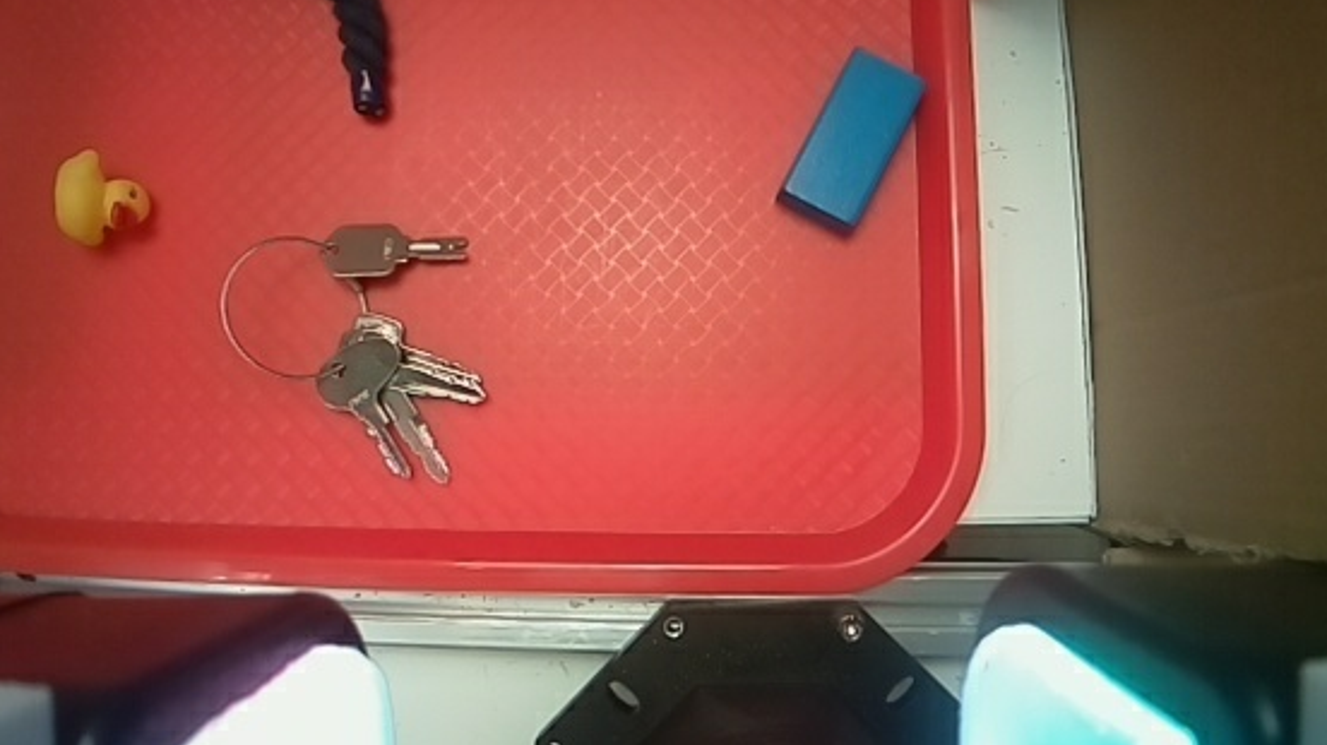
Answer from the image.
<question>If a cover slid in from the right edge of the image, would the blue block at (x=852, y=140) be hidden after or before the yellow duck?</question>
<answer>before</answer>
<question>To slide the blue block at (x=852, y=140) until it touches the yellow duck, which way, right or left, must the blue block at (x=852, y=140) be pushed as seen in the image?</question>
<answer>left</answer>
